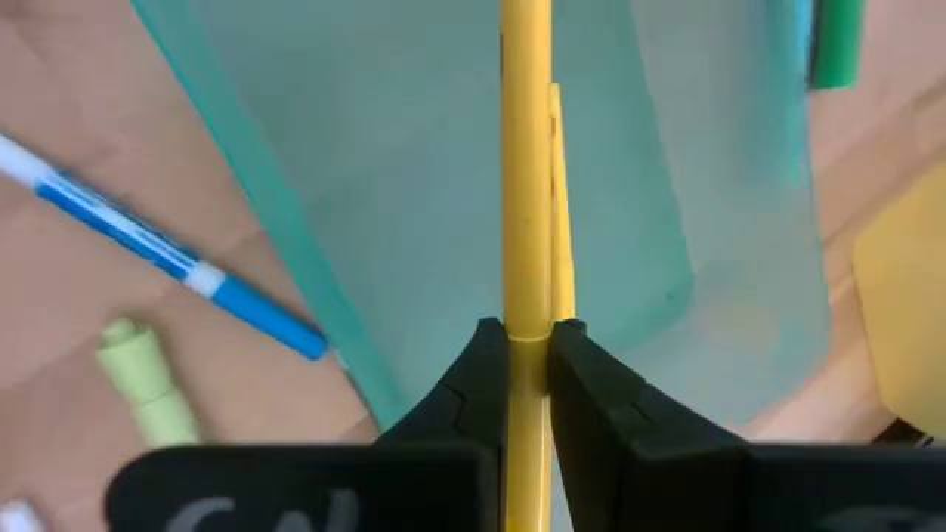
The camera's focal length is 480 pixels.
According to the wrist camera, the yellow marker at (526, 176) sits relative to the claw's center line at 0.039 metres up.
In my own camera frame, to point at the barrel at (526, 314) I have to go up.
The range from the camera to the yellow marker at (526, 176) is 0.091 metres.
